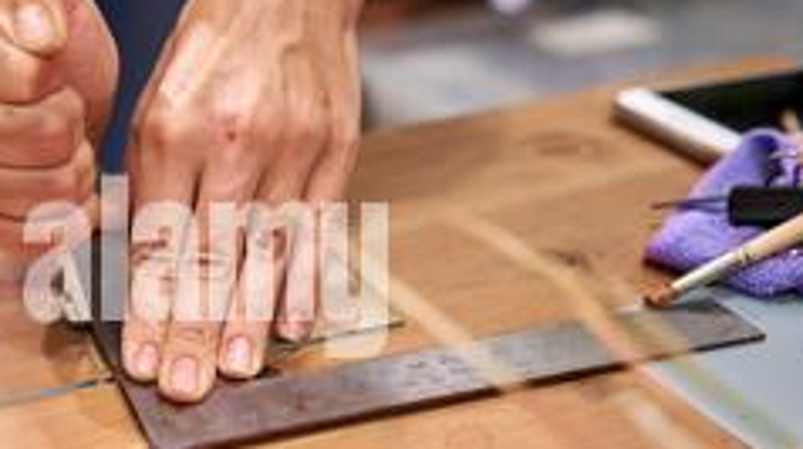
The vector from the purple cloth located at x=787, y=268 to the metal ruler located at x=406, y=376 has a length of one hundred seventy-six millimetres.
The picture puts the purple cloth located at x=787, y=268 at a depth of eight hundred seventy-three millimetres.
